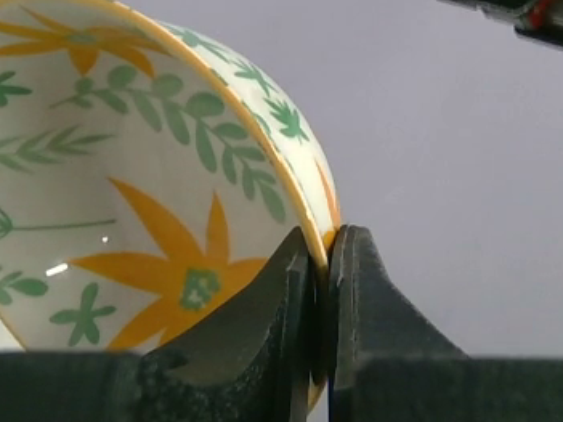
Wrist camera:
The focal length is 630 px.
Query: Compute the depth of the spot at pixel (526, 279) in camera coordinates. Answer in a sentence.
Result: The distance from the camera to the spot at pixel (526, 279) is 65 cm.
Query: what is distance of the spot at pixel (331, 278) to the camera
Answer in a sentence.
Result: The spot at pixel (331, 278) lies at roughly 11 cm from the camera.
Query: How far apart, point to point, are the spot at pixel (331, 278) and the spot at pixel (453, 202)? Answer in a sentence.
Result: The spot at pixel (453, 202) lies at a distance from the spot at pixel (331, 278) of about 54 cm.
